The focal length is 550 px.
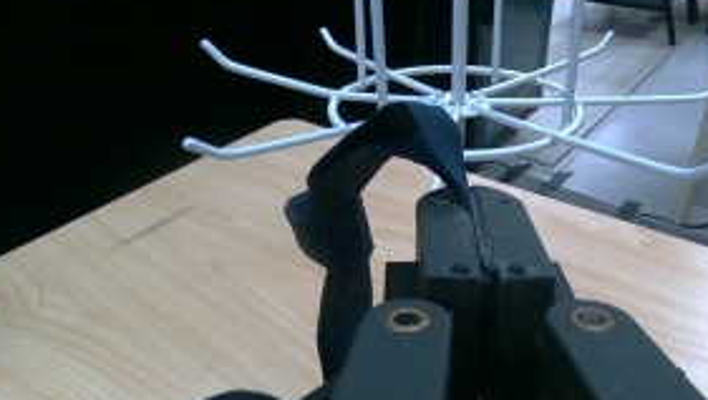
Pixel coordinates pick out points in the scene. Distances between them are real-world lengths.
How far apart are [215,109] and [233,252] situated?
0.93 m

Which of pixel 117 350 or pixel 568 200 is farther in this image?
pixel 568 200

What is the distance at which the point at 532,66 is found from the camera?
1881 millimetres

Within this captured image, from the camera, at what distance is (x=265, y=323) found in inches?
15.96

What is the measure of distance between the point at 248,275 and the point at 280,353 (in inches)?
3.61

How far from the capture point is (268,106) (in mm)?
1460

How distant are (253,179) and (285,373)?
0.855 feet

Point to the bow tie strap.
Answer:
[394, 152]

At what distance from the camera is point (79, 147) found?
3.634ft

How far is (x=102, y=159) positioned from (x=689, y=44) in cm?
279.5

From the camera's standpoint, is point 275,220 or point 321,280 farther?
point 275,220

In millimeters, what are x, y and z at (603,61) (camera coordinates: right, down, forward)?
(1212, -676, 2541)

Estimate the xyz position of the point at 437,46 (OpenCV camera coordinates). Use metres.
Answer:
(0.215, -0.395, 1.396)

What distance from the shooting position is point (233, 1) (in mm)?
1291

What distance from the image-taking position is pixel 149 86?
1192 millimetres

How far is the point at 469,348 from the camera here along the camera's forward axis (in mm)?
80

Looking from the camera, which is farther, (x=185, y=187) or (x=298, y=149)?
(x=298, y=149)

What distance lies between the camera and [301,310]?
413 mm
